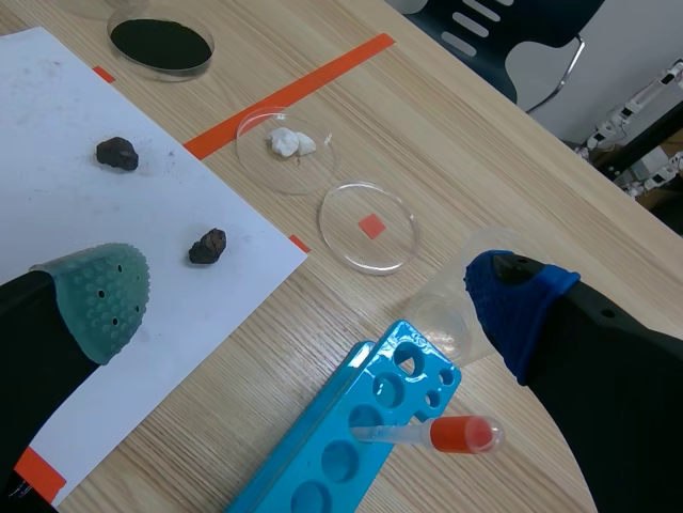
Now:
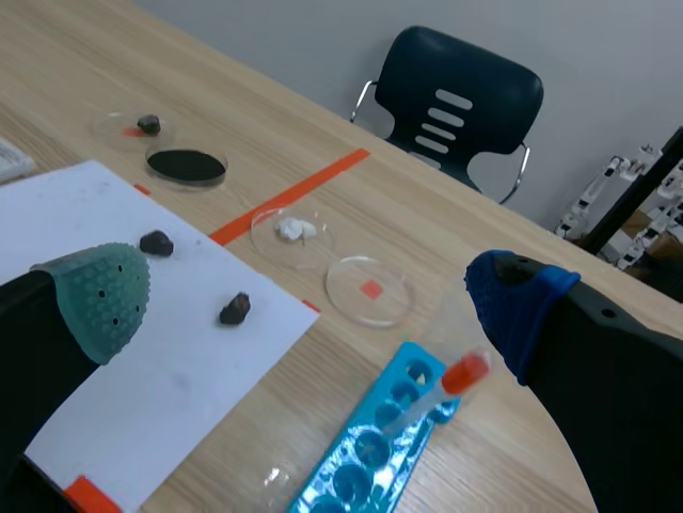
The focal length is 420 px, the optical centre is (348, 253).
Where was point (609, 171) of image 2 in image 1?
[668, 77]
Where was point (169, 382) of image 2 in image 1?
hidden
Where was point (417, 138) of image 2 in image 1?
[455, 15]
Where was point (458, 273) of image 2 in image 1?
[474, 209]
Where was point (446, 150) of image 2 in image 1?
[486, 33]
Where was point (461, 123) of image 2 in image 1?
[510, 2]
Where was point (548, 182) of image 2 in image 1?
[593, 83]
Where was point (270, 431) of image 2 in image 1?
[237, 393]
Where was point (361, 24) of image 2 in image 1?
out of view
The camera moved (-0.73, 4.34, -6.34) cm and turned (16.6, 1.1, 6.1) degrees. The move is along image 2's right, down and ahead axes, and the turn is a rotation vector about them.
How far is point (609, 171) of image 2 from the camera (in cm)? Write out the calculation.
Same point in image 1: (668, 77)
Lens distortion: small
Corrected for the turn = (668, 77) rotated by (-16.6, -1.1, -6.1) degrees = (618, 180)
Shift in x = 618 - 609 = 9 px, too small to triangulate
Depth by eye ≈ 162.0 cm
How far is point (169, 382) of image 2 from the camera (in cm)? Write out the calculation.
Same point in image 1: hidden, so can't triangulate
Depth by eye ≈ 28.9 cm
